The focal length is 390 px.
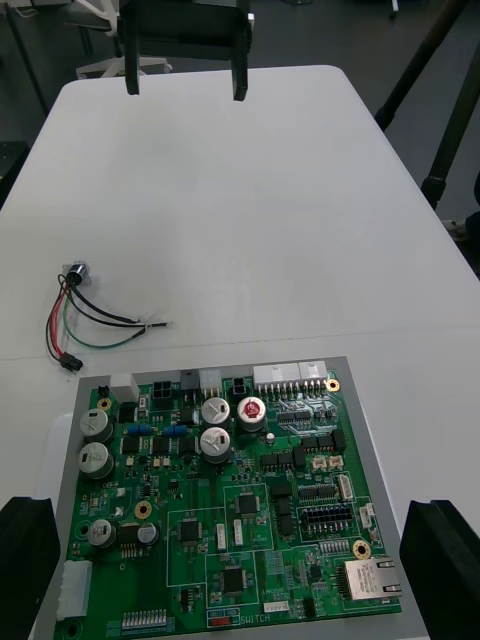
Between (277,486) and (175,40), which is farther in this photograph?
(175,40)

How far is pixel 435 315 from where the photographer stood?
0.489 metres

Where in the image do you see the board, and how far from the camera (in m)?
(231, 490), 0.230 m

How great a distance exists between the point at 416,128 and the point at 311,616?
2855 mm

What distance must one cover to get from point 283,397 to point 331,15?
482.1cm

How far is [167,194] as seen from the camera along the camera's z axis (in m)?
0.681

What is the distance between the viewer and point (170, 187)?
694 mm

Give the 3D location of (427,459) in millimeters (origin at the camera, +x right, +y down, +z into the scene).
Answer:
(185, 133, 375)

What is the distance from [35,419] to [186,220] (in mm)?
368

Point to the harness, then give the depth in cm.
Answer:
(94, 320), 49.5 cm

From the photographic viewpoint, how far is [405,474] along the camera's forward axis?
0.366 meters

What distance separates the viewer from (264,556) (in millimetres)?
208

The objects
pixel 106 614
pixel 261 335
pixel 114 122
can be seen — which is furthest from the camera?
pixel 114 122

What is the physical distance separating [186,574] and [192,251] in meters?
0.445

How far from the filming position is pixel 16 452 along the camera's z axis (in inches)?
15.35

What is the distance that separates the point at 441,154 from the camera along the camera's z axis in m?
0.889

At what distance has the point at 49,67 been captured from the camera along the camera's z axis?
311.7cm

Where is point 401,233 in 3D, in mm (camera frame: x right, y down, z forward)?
(253, -133, 593)

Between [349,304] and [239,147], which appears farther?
[239,147]
